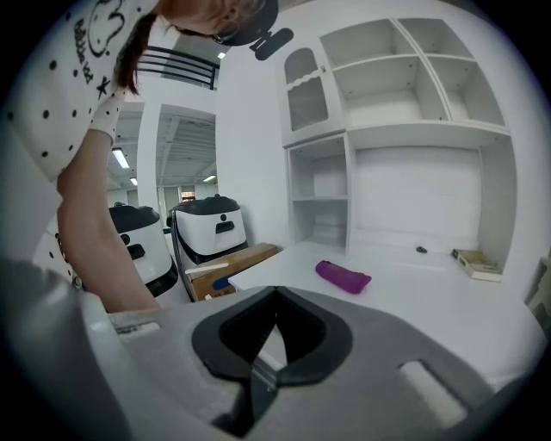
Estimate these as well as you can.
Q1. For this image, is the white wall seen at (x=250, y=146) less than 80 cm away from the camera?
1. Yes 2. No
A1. 2

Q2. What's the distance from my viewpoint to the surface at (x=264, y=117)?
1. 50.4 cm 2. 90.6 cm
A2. 2

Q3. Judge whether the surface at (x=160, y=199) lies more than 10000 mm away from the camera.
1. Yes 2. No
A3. 2

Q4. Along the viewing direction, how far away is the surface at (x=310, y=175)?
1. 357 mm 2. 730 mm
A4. 2

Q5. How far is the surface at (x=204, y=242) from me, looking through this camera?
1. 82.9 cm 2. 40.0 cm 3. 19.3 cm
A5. 1

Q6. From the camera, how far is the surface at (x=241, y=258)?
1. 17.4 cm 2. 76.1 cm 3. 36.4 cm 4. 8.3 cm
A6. 2

